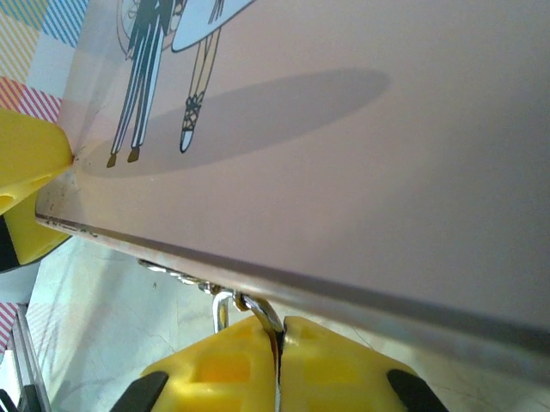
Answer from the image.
Question: Estimate the camera's range to pixel (155, 281). Answer in mm. Leave out the unit.
Answer: 234

Question: Is pixel (52, 395) less than 800 mm away from where the picture was taken? Write 1 for yes and 0 for no.
Answer: 1

Question: Need depth of pixel (428, 380) from the camera. Answer in mm. Leave out the unit.
Answer: 99

Question: Say the depth of pixel (99, 106). Answer in mm. Leave out the unit.
Answer: 109

Question: How far is pixel (136, 144) from me, looking through this camera, in mm? Leave out the unit.
Answer: 78

Question: how far apart pixel (136, 144) and pixel (90, 303)
Answer in mm. Leave out the unit.
Answer: 296

Question: Camera-to-pixel (90, 303) range, in mm? Leave out the unit.
Answer: 316

